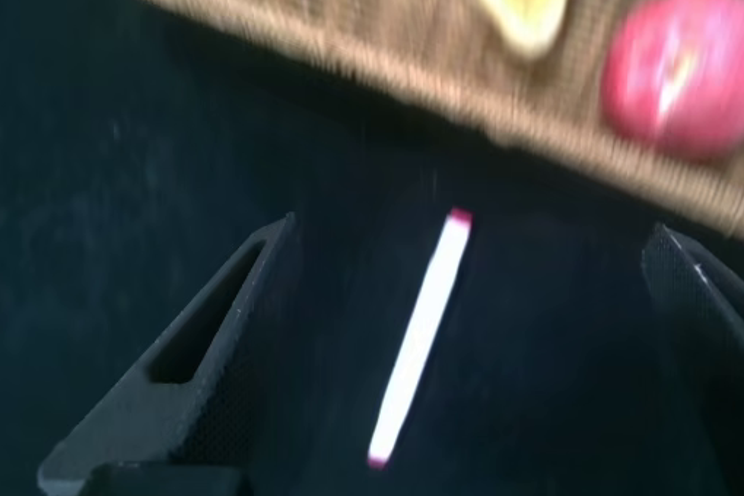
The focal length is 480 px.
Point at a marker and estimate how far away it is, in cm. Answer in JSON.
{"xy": [455, 234], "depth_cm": 26.2}
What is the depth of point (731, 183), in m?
0.24
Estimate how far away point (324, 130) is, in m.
0.25
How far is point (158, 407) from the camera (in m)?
0.07
